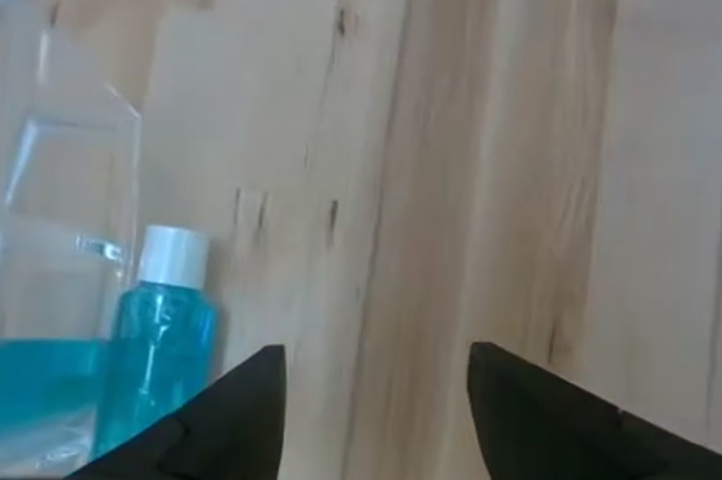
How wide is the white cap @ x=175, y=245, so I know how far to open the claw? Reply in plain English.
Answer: The span of the white cap @ x=175, y=245 from edge to edge is 2.1 centimetres.
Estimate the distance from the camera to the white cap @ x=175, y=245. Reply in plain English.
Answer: The z-distance from the camera to the white cap @ x=175, y=245 is 18.6 centimetres.
